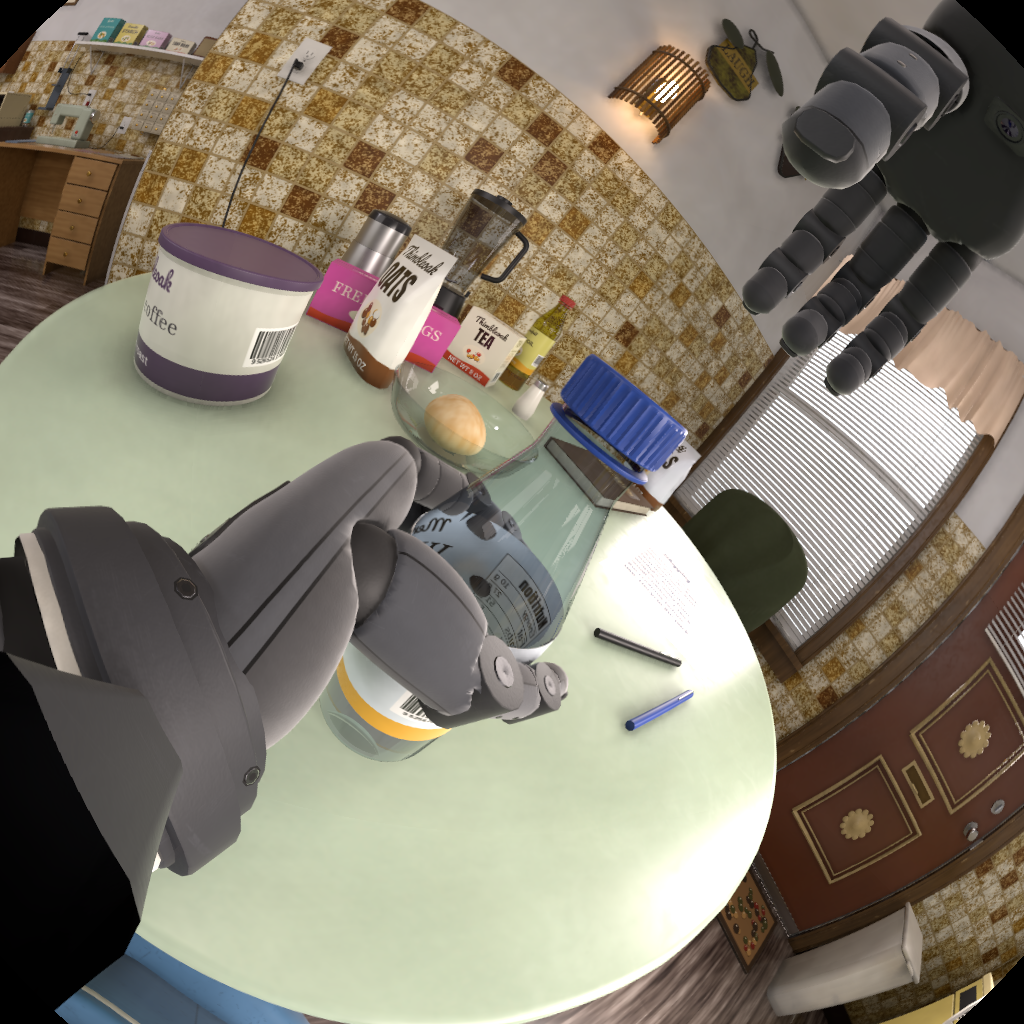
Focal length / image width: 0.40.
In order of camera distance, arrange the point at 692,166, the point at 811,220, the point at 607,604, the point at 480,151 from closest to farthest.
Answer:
the point at 811,220, the point at 607,604, the point at 480,151, the point at 692,166

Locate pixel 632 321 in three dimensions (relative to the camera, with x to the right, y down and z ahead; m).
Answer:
(0.411, -0.650, 1.249)

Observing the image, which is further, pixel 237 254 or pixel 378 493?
pixel 237 254

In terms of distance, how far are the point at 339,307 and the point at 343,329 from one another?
1.56 inches

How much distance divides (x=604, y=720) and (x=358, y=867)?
0.224 meters

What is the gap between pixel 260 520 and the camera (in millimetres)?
68

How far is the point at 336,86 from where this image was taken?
0.499 meters

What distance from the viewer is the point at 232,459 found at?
0.260m

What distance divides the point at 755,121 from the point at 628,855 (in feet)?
6.049

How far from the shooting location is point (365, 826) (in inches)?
5.62

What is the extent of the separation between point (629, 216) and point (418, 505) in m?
1.260

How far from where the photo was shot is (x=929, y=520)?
953 mm

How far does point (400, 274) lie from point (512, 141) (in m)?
0.693

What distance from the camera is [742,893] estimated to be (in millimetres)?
916

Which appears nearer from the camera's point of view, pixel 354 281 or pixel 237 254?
pixel 237 254

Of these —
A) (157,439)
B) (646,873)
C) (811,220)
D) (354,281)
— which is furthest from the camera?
(354,281)

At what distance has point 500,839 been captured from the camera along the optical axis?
173mm

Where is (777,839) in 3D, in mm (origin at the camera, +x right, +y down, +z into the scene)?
(1114, 1374, 1056)

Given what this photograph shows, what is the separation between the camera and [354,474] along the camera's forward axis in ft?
0.313

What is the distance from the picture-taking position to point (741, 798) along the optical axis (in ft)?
0.985

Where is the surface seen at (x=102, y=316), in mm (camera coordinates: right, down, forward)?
(-440, -210, 241)

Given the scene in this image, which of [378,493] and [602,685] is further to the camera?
[602,685]

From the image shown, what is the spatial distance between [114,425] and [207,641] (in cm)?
30.4
